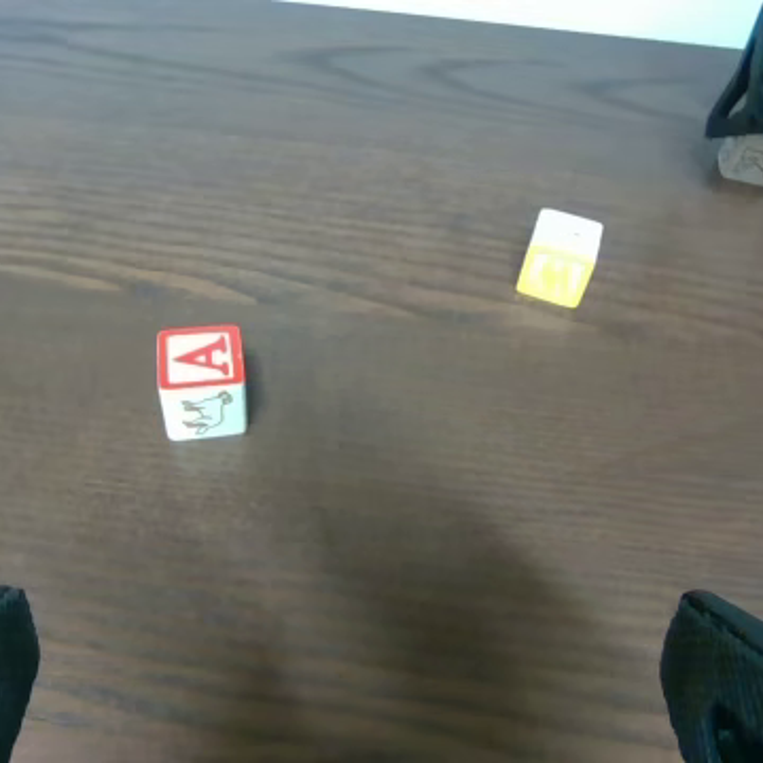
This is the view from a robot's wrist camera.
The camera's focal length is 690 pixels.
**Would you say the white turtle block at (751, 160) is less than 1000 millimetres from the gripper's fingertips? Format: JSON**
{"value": true}

